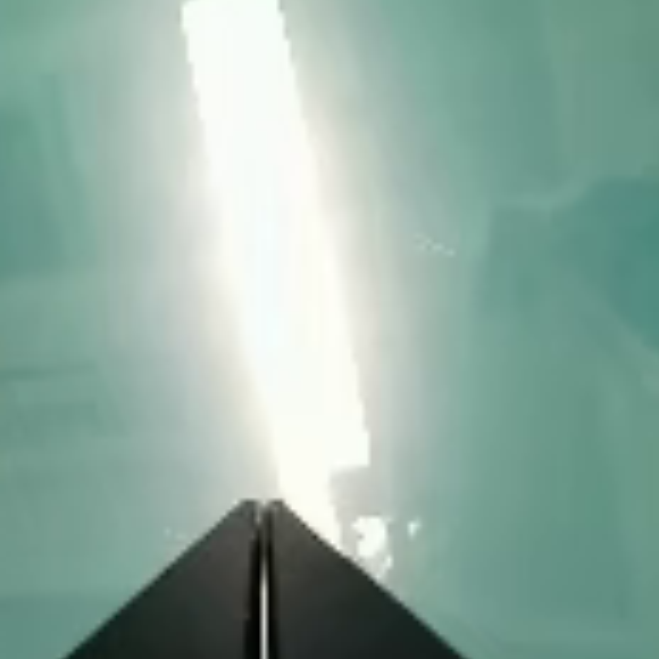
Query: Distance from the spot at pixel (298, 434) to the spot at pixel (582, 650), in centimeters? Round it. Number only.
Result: 7
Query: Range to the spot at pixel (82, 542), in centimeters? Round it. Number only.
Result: 30
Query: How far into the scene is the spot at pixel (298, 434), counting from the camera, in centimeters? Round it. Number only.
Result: 28
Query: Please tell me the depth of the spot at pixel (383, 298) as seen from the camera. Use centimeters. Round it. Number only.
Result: 27
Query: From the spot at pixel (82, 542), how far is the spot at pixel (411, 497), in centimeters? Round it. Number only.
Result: 8
